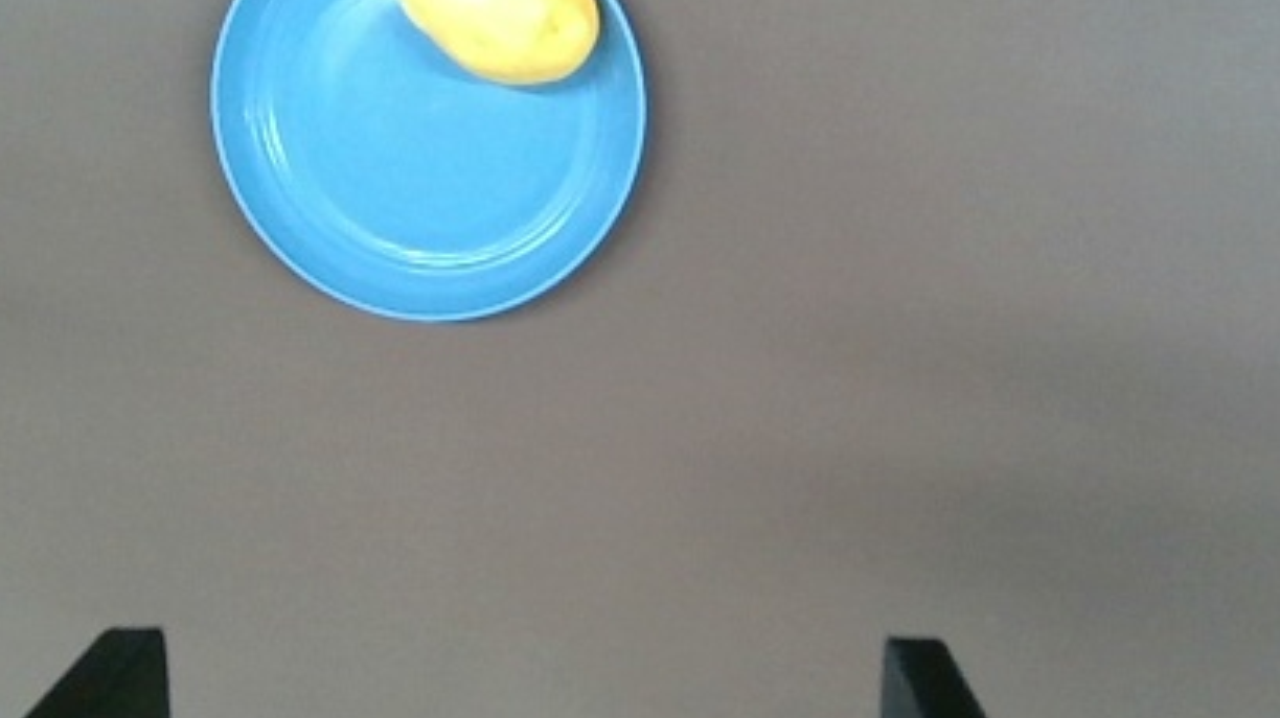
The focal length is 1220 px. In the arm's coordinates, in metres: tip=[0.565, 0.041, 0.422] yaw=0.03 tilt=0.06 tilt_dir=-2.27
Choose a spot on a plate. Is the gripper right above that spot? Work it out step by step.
Plate: pixel (431, 192)
Spot straight below the gripper: (618, 211)
Offset right in the image: about -0.089 m
Offset up in the image: about 0.008 m
Image right, in the arm's axes = (cos(yaw), sin(yaw)) = (cos(0.03), sin(0.03)) = (1.000, 0.030)
Image up, in the arm's axes = (-sin(yaw), cos(yaw)) = (-0.030, 1.000)
Move = offset right * image right + offset up * image up = -0.089 * (1.000, 0.030) + 0.008 * (-0.030, 1.000) = (-0.089, 0.005) m
Goal = tip + move = (0.565, 0.041) + (-0.089, 0.005) = (0.476, 0.046) m
Distance to move = sqrt((-0.089)^2 + 0.005^2) = 0.089 m
Lined up (within 0.02 m)? 0.089 >= 0.02, so no
